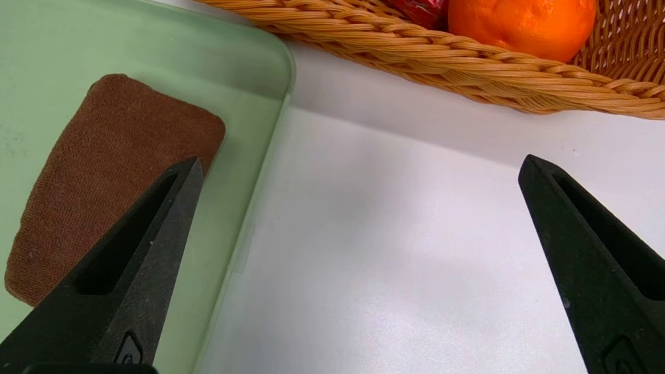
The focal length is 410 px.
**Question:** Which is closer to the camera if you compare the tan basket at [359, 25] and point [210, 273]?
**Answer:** the tan basket at [359, 25]

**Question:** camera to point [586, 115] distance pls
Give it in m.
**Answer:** 0.290 m

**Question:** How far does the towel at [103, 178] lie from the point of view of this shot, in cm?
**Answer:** 20.7 cm

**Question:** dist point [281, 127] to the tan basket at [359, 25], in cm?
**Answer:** 10.1 cm

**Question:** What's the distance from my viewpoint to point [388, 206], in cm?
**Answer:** 27.0 cm

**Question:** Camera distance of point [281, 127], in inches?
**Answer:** 11.0 in

